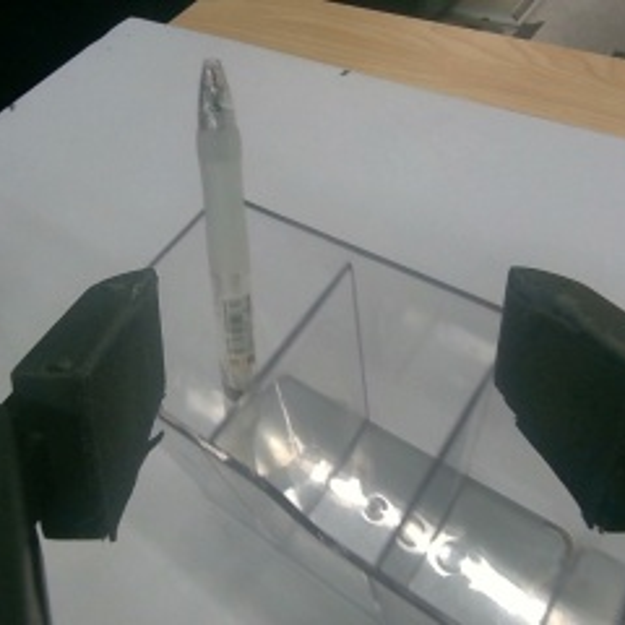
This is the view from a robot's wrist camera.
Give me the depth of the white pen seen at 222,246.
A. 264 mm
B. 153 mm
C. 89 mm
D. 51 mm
B. 153 mm
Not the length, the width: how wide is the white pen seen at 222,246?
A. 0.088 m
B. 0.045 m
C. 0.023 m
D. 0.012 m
D. 0.012 m
